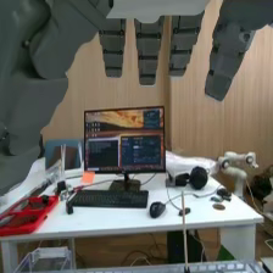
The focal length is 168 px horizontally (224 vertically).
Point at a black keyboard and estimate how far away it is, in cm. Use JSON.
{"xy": [110, 199], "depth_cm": 91.2}
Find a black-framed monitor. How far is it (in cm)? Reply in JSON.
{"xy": [124, 172], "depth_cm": 105.4}
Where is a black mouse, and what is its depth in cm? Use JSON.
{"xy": [156, 209], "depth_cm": 77.0}
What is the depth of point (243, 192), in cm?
239.2
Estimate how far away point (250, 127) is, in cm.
256.1
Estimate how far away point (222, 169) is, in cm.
230.8
